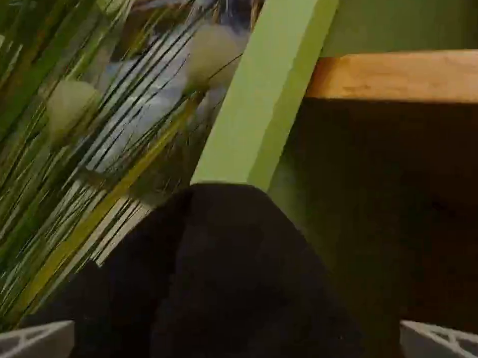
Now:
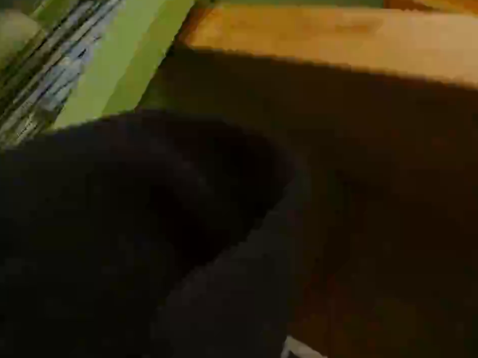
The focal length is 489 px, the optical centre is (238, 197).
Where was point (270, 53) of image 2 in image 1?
[427, 98]
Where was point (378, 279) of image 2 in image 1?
out of view
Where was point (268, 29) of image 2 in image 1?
[417, 75]
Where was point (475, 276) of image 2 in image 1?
out of view
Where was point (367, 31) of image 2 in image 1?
out of view
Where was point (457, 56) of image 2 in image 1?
out of view
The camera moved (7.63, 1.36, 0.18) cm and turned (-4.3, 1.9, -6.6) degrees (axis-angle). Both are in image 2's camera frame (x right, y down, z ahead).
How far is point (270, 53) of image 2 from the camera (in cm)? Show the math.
Same point in image 1: (427, 98)
Lens distortion: small
Corrected for the turn = (427, 98) rotated by (4.3, -1.9, 6.6) degrees = (424, 82)
Shift in x = 424 − 270 = 154 px
Pixels from centre = 424 − 238 = 186 px
Depth = (focal length × move right − pixels from centre × move ahead) / shift = (489 × 7.63 − 186 × 0.18) / 154 = (3731.07 − 33.48) / 154 = 3697.59 / 154 = 24.0 cm
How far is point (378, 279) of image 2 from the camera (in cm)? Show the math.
Same point in image 1: out of view, so can't triangulate
Estimated depth ≈ 43.9 cm
